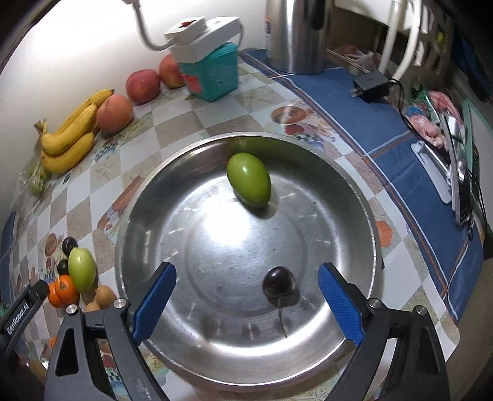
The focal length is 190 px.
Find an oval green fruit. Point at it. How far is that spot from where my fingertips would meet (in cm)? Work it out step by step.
Where the fingertips would meet: at (247, 264), depth ~ 12.9 cm
Oval green fruit: at (249, 179), depth ~ 16.2 cm
Forward = object depth - fingertip depth = 16.2 - 12.9 = 3.3 cm
Right of the fingertips ~ 0.2 cm
Down from the fingertips ~ -6.4 cm
Distance = sqrt(forward**2 + right**2 + down**2) = sqrt(3.3**2 + 0.2**2 + (-6.4)**2) = 7.2 cm
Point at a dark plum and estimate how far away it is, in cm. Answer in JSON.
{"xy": [279, 284], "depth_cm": 13.6}
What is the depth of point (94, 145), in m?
0.258
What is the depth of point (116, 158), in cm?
23.0
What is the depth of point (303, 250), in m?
0.164
